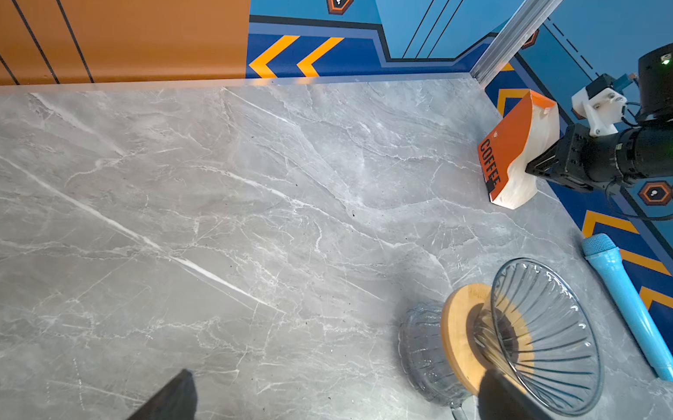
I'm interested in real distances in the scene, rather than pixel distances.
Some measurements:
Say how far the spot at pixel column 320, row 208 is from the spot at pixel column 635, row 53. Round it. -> about 0.63 m
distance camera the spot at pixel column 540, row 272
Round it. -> about 0.26 m
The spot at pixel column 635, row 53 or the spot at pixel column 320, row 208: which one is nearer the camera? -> the spot at pixel column 320, row 208
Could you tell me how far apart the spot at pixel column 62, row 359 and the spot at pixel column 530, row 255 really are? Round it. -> about 0.63 m
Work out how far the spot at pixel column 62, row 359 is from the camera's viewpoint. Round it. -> about 0.25 m
